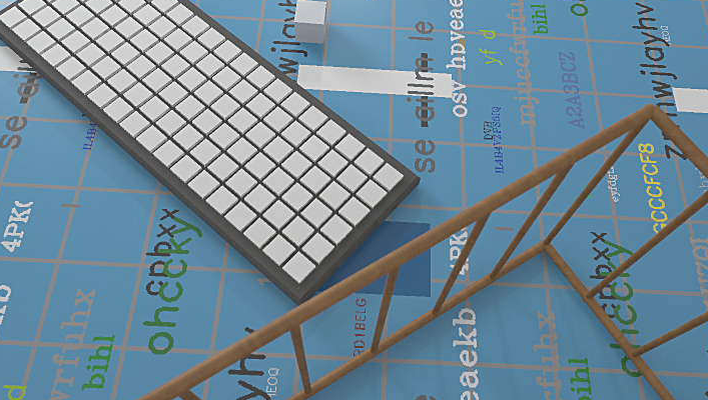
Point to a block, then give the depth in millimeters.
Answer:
[310,21], 520 millimeters

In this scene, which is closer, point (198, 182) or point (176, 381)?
point (176, 381)

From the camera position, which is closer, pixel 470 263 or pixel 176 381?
pixel 176 381

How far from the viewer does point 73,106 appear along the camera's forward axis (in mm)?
506

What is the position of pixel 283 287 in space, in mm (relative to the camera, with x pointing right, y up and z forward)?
(-47, -59, 433)

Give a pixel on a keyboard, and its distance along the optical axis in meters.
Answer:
(207,117), 0.486 meters

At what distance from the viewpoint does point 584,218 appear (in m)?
0.476

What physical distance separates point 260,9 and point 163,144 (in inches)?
6.38

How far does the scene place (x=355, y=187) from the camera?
46.3 centimetres

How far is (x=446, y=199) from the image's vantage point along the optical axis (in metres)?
0.480

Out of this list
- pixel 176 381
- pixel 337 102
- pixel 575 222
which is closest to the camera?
pixel 176 381

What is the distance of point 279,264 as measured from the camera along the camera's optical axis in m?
0.436

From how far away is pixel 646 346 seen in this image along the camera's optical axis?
40.4 centimetres

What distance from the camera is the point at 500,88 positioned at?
0.527 meters

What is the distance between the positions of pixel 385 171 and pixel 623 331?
0.663 ft

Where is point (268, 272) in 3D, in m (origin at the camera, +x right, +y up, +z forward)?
(-0.058, -0.050, 0.437)

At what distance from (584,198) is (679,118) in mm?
196

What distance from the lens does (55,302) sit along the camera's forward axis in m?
0.437

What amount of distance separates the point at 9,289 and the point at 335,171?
238 mm
